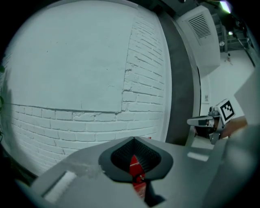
Input: What depth would a depth sensor at the camera report for the surface at (x=113, y=127)? (Unit: centimeters)
Output: In this image, the depth of the surface at (x=113, y=127) is roughly 34.3 cm.
Input: Which one is deeper in the image, the surface at (x=151, y=70) or the surface at (x=95, y=122)?
Output: Of the surface at (x=95, y=122) and the surface at (x=151, y=70), the more distant from the viewpoint is the surface at (x=151, y=70).
Input: Is distance camera to the surface at (x=163, y=71) smaller than 30 cm? Write 1 for yes and 0 for no.
Output: 0
Input: Going by depth from the camera, is the surface at (x=103, y=137) the nearer one relative to the surface at (x=95, y=68)? Write 1 for yes and 0 for no.
Output: 0
Input: What's the depth of the surface at (x=90, y=95) in this frame? (Unit: centimeters)
Output: The distance from the camera to the surface at (x=90, y=95) is 27.8 cm.
Input: Please compute the straight-line distance between the surface at (x=95, y=68) and the surface at (x=113, y=127). (Unit: centimeters)
Output: Between the surface at (x=95, y=68) and the surface at (x=113, y=127), the distance is 34.6 cm.
